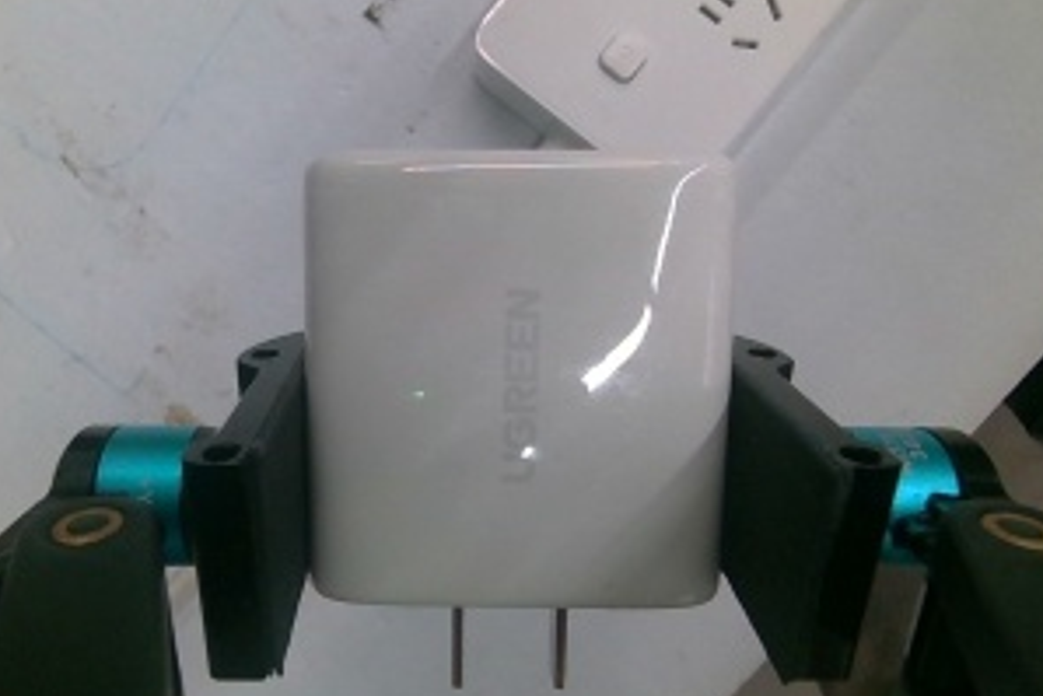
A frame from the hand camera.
Quick check: is the white UGREEN charger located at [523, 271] less than 9 centimeters wide? Write 1 for yes and 0 for no.
=> 1
To bring the power strip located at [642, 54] over to the white UGREEN charger, does the robot need to move it down or up in the image?
=> down
The power strip stays put; to reach it, must the white UGREEN charger move farther from the camera or closer to it?
=> farther
